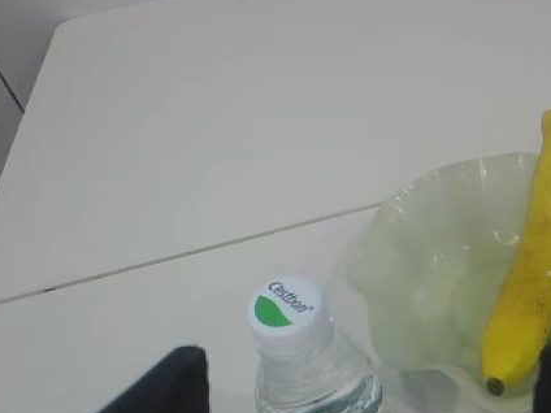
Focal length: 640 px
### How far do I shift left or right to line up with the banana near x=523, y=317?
It's 9.8 cm to the right.

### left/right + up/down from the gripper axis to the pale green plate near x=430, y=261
Shift 5.0 cm to the right and 12.9 cm down.

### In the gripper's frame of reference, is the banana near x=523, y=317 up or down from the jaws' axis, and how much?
In the gripper's frame, the vertical correction needed to align with the banana near x=523, y=317 is 12.6 cm down.

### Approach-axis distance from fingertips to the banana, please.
25.0 cm along the approach axis.

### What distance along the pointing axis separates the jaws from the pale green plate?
33.9 cm ahead.

